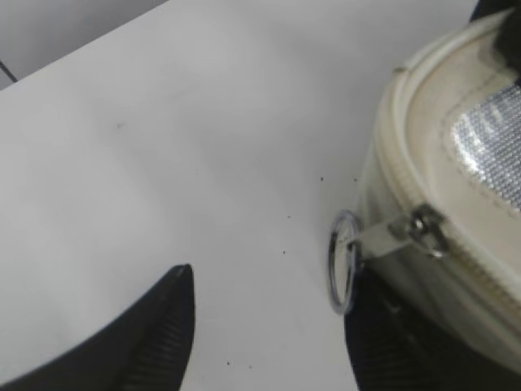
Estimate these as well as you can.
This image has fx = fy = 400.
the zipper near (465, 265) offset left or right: 1.6 in to the right
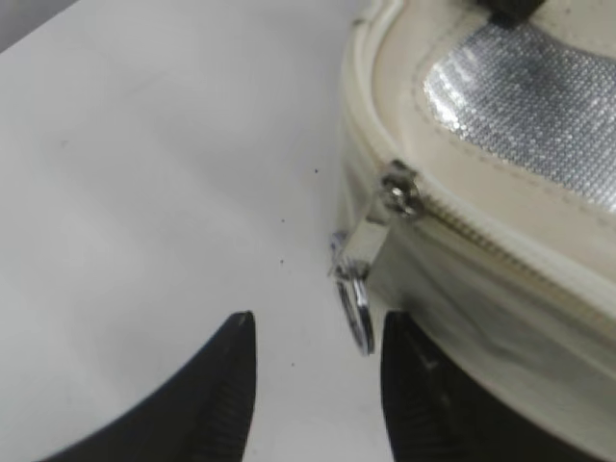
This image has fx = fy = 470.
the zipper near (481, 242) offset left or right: 1.1 in to the right
